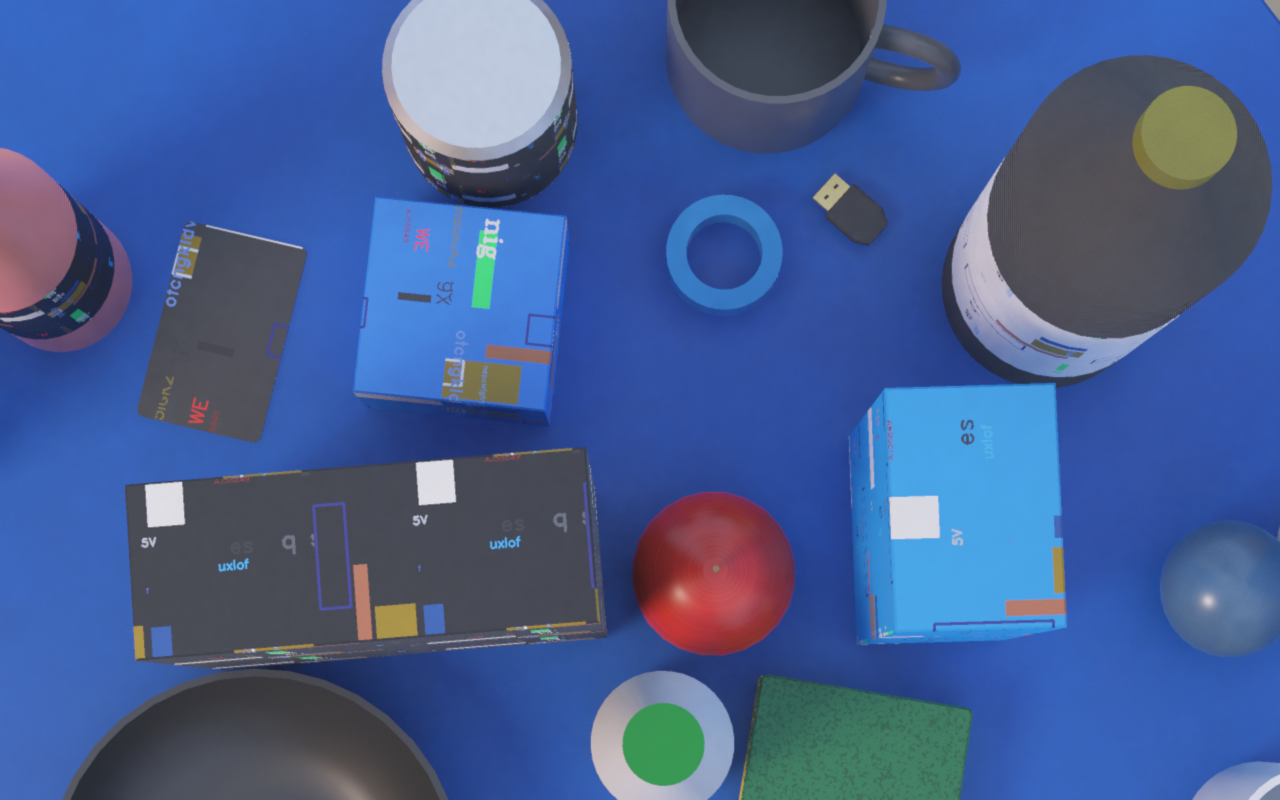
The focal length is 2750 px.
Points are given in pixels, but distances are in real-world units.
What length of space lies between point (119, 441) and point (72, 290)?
106 mm

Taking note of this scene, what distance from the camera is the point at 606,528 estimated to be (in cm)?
115.9

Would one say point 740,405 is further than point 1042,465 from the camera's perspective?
Yes

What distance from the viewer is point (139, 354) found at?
1167 mm

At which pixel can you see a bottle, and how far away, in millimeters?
(662,739), 997 millimeters

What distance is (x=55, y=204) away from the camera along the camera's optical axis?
1030mm

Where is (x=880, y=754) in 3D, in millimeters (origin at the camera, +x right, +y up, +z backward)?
(98, -145, -1121)

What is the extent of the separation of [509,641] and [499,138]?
199 mm

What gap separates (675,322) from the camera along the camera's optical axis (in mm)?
1169

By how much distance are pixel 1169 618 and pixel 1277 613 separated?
0.045 m

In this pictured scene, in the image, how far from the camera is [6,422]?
116.4cm

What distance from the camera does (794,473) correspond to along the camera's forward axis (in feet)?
3.811

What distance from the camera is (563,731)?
1149 millimetres

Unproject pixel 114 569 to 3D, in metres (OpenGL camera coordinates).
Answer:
(-0.221, -0.071, -1.157)

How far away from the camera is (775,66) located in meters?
1.177

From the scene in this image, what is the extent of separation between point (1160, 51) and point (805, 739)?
0.334m

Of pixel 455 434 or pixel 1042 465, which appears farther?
pixel 455 434

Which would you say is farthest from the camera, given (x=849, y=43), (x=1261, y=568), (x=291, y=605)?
(x=849, y=43)
